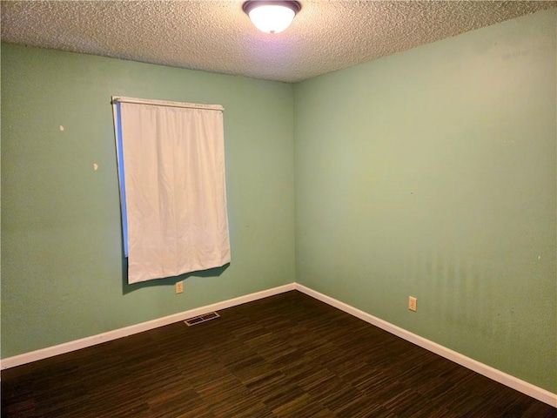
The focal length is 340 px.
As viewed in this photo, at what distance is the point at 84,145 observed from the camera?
274 centimetres

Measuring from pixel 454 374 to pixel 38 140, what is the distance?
3489mm

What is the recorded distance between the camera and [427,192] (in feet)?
8.76

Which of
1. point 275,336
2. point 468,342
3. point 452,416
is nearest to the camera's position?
point 452,416

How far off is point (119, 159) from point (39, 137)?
57 centimetres

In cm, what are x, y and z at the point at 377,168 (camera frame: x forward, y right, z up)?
(305, 88, 36)

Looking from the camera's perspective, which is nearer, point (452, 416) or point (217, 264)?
point (452, 416)

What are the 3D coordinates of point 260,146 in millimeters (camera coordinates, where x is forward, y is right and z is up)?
(3693, -193, 674)

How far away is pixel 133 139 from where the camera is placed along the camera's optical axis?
2.89 metres

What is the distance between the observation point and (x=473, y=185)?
2.38 metres

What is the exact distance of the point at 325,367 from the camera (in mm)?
2527

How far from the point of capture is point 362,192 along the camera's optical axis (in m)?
3.20

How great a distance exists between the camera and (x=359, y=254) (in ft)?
10.8

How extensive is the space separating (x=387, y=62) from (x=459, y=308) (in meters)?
2.04

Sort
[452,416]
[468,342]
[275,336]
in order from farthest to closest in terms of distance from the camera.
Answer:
[275,336] → [468,342] → [452,416]

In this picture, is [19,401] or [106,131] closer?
[19,401]

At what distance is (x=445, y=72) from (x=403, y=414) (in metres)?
2.32

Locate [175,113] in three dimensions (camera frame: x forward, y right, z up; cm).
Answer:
(308, -93, 86)

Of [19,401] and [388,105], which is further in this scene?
[388,105]

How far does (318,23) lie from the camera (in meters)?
2.16

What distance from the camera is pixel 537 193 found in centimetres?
208

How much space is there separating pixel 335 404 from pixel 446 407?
68cm

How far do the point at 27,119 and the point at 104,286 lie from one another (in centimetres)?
142
